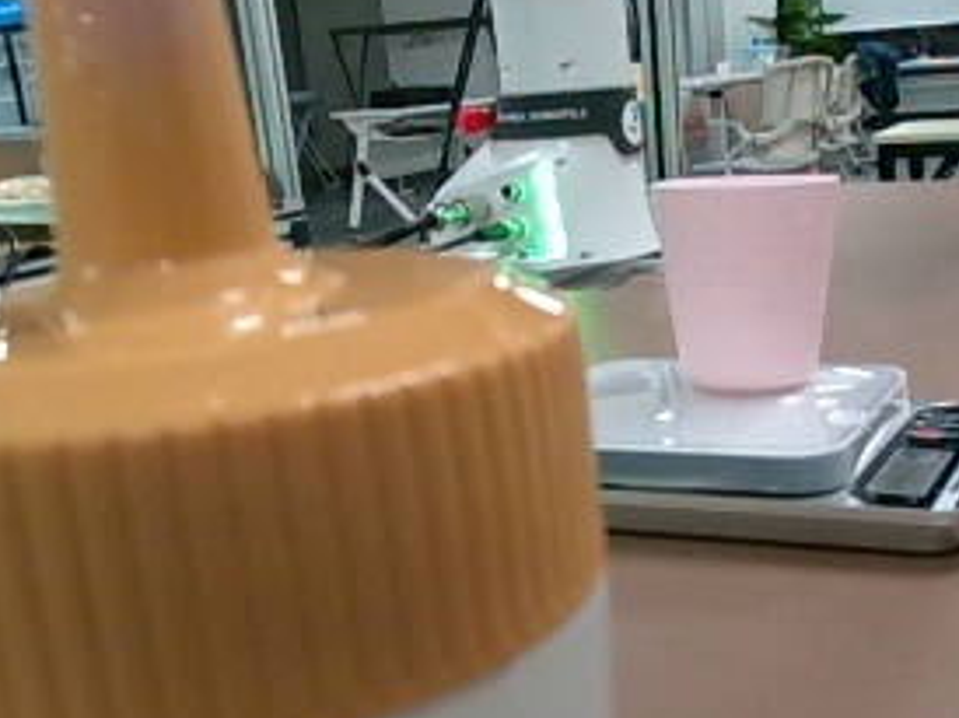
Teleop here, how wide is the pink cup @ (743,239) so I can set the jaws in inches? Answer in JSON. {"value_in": 3}
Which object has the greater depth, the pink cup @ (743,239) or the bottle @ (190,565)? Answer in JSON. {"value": "pink cup"}
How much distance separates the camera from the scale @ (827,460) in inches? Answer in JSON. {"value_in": 19}
